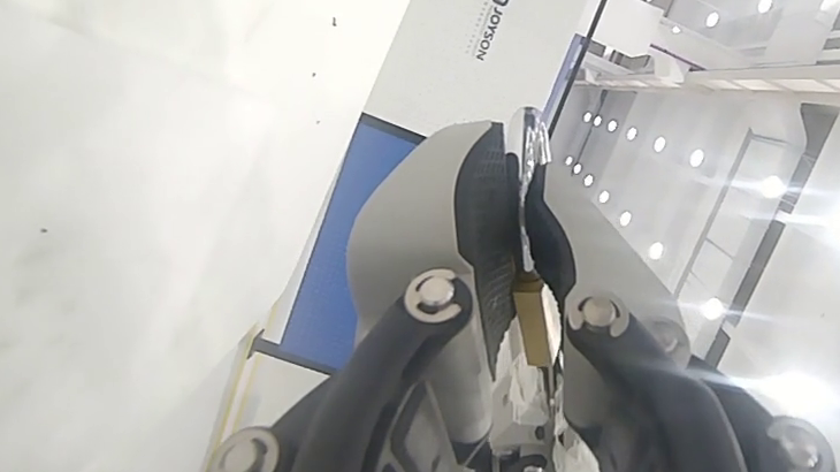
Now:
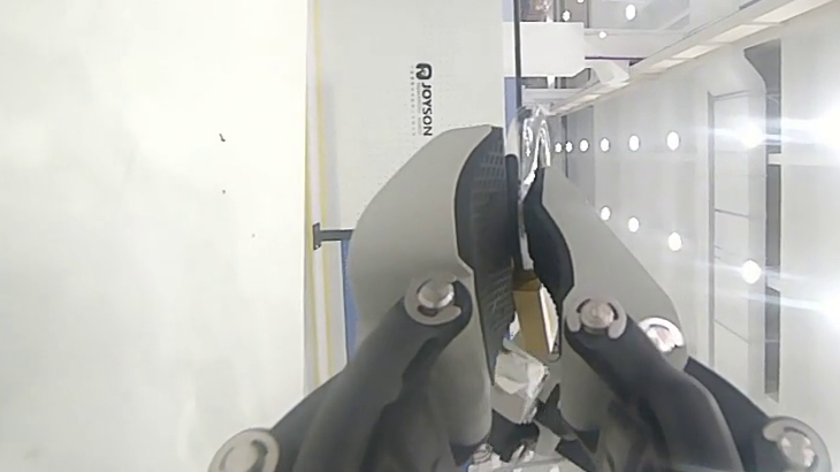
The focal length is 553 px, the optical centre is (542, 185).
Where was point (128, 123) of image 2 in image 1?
out of view
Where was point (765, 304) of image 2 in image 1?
[712, 345]
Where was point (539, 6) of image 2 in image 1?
out of view
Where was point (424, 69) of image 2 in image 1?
out of view
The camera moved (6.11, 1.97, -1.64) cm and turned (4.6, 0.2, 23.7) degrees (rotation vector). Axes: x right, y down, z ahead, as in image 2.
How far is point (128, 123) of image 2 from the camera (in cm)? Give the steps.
Same point in image 1: out of view, so can't triangulate
Depth: about 27.6 cm
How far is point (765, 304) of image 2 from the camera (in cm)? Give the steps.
Same point in image 1: (712, 345)
Lens distortion: small
Without the rotation = (712, 345) rotated by (-4.6, -0.2, -23.7) degrees = (774, 309)
Shift in x = 774 - 765 = 9 px, too small to triangulate
Depth: about 462.2 cm
